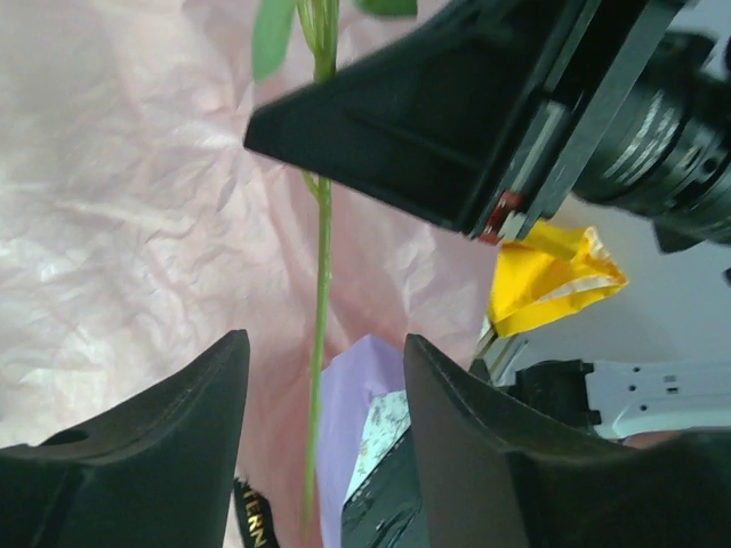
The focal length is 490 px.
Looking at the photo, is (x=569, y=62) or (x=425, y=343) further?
(x=569, y=62)

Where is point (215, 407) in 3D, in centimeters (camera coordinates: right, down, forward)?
(-3.0, 2.7, 9.7)

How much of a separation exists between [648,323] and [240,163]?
657mm

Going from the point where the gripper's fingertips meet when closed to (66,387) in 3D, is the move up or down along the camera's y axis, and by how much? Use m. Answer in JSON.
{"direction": "down", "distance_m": 0.035}

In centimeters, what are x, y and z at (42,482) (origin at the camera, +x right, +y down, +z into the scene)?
(-3.0, 1.9, 4.3)

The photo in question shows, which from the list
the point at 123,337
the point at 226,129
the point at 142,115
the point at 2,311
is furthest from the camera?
the point at 226,129

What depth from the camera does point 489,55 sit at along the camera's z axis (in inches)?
6.15

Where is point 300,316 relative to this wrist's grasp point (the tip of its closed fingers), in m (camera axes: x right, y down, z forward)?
(-0.039, 0.013, 0.229)

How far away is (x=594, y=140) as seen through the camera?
0.15 m

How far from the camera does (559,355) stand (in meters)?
0.82

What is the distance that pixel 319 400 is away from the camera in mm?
338

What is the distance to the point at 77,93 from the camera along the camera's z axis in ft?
0.88

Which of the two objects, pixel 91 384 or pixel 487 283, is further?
pixel 487 283

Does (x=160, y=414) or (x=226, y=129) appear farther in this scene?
(x=226, y=129)

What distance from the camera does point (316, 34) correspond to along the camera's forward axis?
0.16m

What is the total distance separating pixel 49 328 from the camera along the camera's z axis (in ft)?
0.75

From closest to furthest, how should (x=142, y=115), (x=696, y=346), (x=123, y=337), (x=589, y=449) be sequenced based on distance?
(x=589, y=449)
(x=123, y=337)
(x=142, y=115)
(x=696, y=346)

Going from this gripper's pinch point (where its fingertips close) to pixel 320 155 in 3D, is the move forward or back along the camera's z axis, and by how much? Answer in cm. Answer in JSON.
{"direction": "forward", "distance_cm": 2.1}

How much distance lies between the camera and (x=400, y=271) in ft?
1.24

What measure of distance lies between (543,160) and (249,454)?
0.25 m

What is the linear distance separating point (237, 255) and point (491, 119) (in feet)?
0.72

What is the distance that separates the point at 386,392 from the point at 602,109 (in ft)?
1.05

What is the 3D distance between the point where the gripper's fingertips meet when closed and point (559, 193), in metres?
0.09

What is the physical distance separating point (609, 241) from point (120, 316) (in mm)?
688

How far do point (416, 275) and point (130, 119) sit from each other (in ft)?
0.73

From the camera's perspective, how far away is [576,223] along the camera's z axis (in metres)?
0.75

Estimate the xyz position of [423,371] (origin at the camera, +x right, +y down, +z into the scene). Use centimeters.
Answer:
(1.3, 2.3, 11.4)
